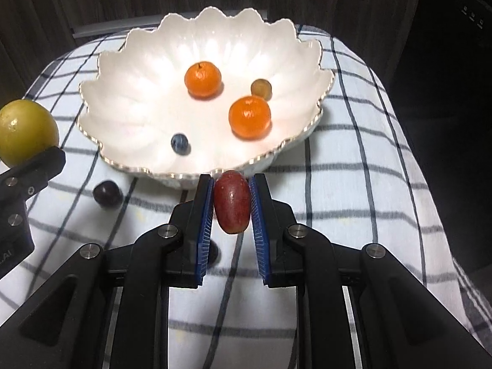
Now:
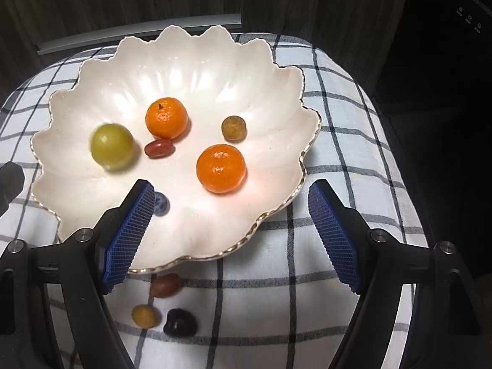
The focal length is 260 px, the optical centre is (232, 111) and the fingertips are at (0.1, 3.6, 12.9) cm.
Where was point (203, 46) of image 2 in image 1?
[236, 23]
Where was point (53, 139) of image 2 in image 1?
[100, 89]
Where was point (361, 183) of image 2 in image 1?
[370, 140]
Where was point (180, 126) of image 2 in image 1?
[215, 85]
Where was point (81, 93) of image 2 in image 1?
[126, 56]
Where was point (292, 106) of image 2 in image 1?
[311, 71]
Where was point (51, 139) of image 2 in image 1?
[98, 89]
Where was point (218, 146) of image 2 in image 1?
[248, 97]
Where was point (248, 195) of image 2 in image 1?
[271, 140]
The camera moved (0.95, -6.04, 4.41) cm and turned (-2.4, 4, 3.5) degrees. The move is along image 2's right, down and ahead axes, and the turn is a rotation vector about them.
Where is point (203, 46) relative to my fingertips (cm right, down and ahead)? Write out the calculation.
In image 1: (236, 23)
Lens distortion: small
With the camera's turn undone = (236, 23) rotated by (2.4, -4, -3.5) degrees = (212, 11)
Disparity in y = 11 - 46 = -35 px
Pixels from centre = 11 - 111 = -100 px
Depth = (focal length * move down - pixels from centre * move ahead) / disparity = (260 * (-6.04) - (-100) * 4.41) / (-35) = (-1570.4 - (-441)) / (-35) = -1129.4 / (-35) = 32.3 cm
Right of the camera ≈ -3.7 cm
Down from the camera ≈ -8.4 cm
Offset = (right, down, depth) - fingertips = (-3.7, -8.4, 32.3) - (0.1, 3.6, 12.9) = (-3.8, -12.0, 19.4) cm
Would the fingertips close on that exact spot? no
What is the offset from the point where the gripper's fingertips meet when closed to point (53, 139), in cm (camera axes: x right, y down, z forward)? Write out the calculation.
In image 1: (100, 89)
Lens distortion: too large to triangulate
Depth by eye ≈ 23.5 cm
Right of the camera ≈ -19.6 cm
Down from the camera ≈ 3.0 cm
Offset = (right, down, depth) - fingertips = (-19.6, 3.0, 23.5) - (0.1, 3.6, 12.9) = (-19.7, -0.6, 10.6) cm
Would the fingertips close on that exact spot? no
